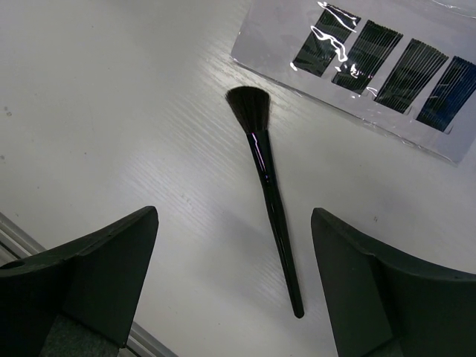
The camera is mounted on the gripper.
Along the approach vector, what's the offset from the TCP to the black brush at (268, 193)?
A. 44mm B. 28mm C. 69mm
A
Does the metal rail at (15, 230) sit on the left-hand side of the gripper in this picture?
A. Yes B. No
A
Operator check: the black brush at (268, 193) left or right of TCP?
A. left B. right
B
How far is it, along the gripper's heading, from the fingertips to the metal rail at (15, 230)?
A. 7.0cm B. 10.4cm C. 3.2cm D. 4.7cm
D
